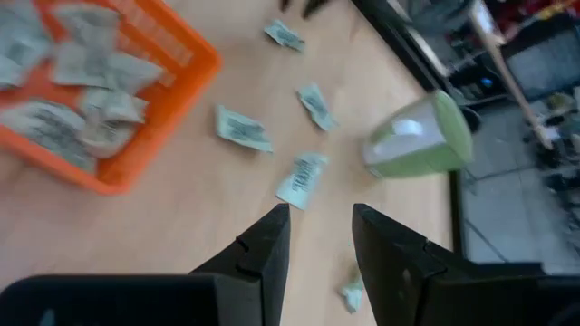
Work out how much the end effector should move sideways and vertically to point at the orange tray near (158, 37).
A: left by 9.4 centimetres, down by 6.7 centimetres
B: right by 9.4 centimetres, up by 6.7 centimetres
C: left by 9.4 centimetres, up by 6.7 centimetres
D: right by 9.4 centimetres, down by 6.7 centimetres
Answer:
C
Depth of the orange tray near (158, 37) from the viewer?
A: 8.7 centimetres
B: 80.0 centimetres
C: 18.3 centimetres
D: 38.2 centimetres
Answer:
C
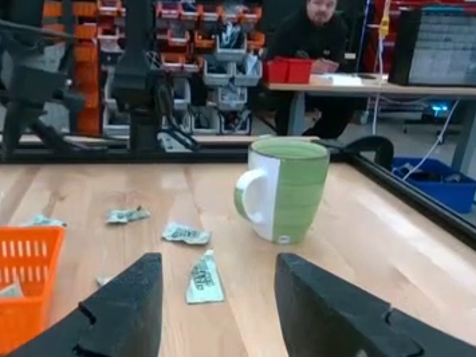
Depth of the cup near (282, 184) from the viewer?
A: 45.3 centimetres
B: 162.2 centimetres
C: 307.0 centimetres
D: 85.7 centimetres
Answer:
A
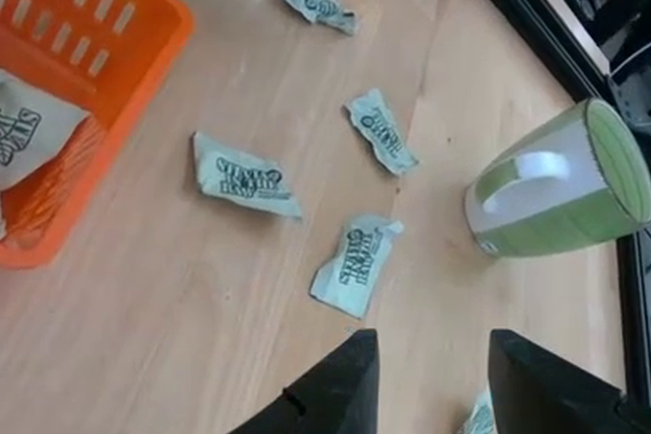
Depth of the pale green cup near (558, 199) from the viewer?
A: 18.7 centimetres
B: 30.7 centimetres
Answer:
B
